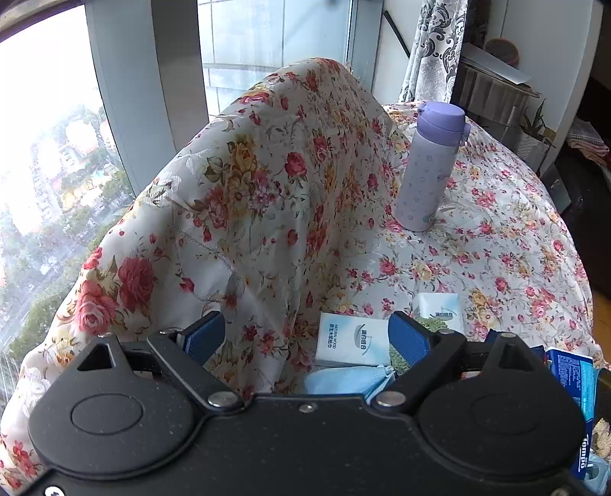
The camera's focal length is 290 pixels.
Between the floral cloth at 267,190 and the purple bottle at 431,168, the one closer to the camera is the floral cloth.
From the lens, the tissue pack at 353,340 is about 25.6 centimetres away.
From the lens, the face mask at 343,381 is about 22.3 centimetres away.
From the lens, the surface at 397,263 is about 35.6 centimetres away.
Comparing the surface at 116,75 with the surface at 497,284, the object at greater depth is the surface at 497,284.
